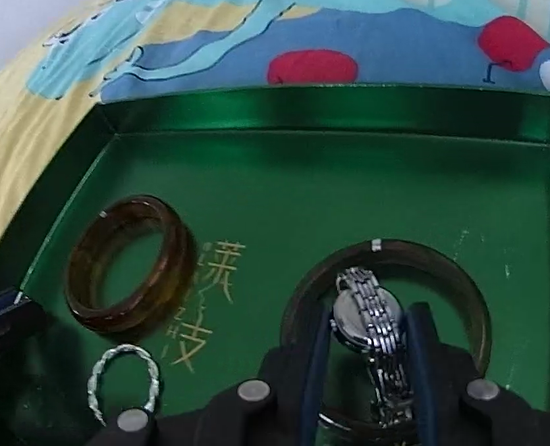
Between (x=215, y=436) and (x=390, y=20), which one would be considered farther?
(x=390, y=20)

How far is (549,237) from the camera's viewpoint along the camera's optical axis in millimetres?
136

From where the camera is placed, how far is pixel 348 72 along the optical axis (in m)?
0.23

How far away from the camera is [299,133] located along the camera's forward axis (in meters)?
0.22

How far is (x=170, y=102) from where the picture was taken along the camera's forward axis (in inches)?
9.50

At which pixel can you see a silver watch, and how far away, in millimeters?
(371, 323), 117 millimeters

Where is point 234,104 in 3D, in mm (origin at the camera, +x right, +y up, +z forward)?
(-25, 66, 222)

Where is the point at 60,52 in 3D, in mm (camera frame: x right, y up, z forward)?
(-367, 265, 555)

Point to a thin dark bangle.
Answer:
(388,254)

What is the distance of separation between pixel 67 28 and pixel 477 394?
0.92m

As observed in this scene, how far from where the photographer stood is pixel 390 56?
23.0 centimetres

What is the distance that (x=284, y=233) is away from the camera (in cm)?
18.4

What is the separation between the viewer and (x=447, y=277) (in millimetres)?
134

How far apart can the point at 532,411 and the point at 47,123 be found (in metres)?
0.45

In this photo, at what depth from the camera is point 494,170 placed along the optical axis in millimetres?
163

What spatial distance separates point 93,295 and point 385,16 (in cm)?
26.5

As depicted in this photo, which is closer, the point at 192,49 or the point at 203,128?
the point at 203,128

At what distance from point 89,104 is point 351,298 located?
33.7cm

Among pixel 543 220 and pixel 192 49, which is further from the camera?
pixel 192 49
